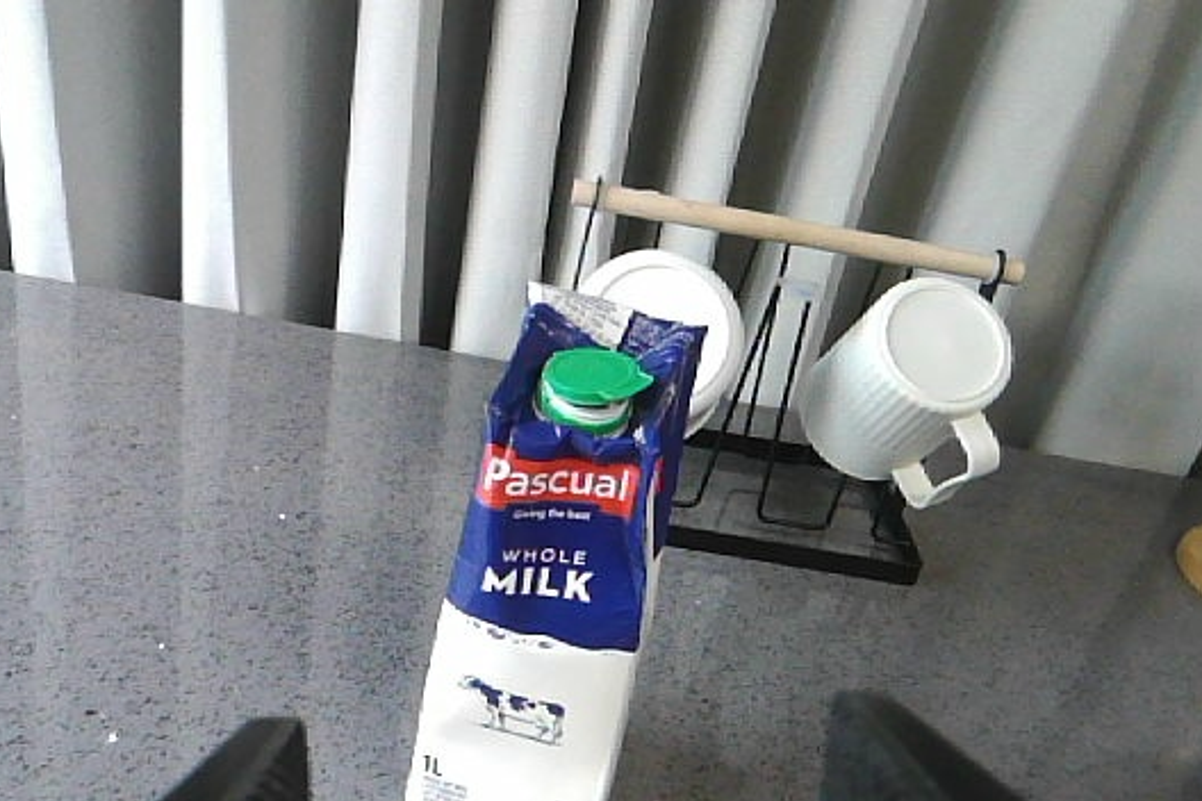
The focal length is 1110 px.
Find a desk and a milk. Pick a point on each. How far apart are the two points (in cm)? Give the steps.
Desk: pixel (137, 524), depth ≈ 56.3 cm
Milk: pixel (545, 604), depth ≈ 36.5 cm
Offset in the image plane ≈ 21.4 cm
Depth offset = 56.3 - 36.5 = 19.8 cm
Straight-line distance = sqrt(offset in the image plane^2 + depth offset^2) = sqrt(21.4^2 + 19.8^2) = 29.2 cm
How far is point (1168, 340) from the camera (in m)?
0.800
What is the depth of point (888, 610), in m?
0.623
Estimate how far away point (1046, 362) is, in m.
0.839
